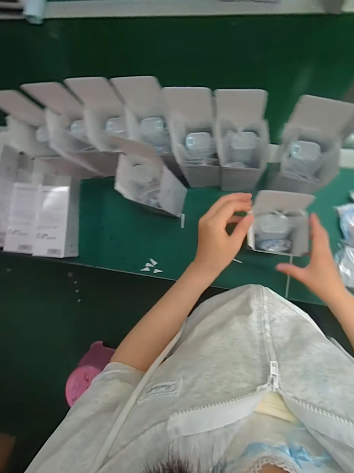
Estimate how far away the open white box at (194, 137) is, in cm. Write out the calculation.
Opposite edges: (186, 87), (197, 188)
Real span ≈ 19.0 cm
Span in the image = √((197 − 186)² + (188 − 87)²) = 102 px
Focal length ≈ 240 px
Depth = focal length × real span / span in the image = 240 × 19.0 / 102 = 44.7 cm
